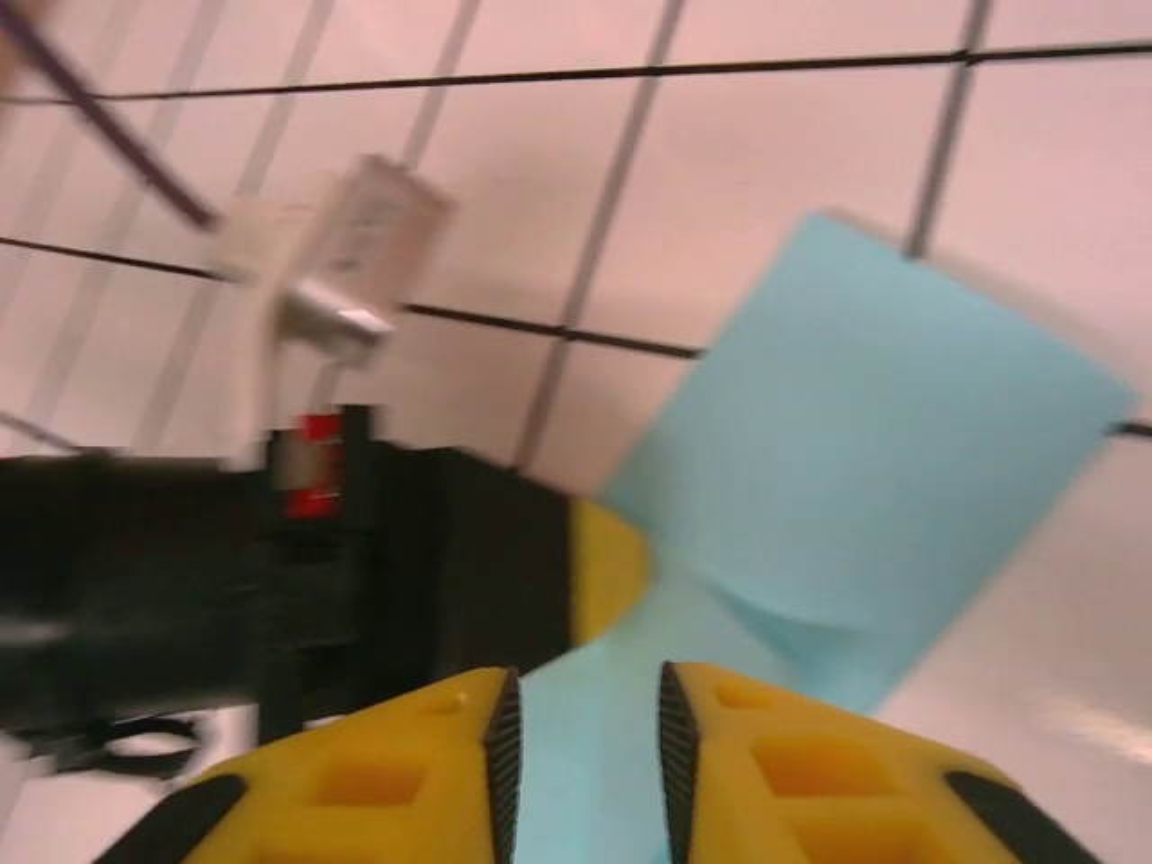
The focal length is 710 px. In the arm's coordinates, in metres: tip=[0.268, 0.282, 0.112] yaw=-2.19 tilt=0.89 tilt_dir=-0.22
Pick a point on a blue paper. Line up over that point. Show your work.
Blue paper: at (882, 450)
Going straight down, the gripper lands at: (766, 690)
Error right in the picture: about 0.037 m
Error up in the picture: about 0.058 m
Picture right, in the arm's axes = (cos(yaw), sin(yaw)) = (cos(-2.19), sin(-2.19)) = (-0.580, -0.814)
Picture up, in the arm's axes = (-sin(yaw), cos(yaw)) = (0.814, -0.580)
Move = error right * picture right + error up * picture up = 0.037 * (-0.580, -0.814) + 0.058 * (0.814, -0.580) = (0.026, -0.064) m
New position = tip + move = (0.268, 0.282) + (0.026, -0.064) = (0.294, 0.218) m
Length of the move = sqrt(0.026^2 + (-0.064)^2) = 0.069 m
Lined up before the move (within 0.02 m)? 0.069 >= 0.02, so no
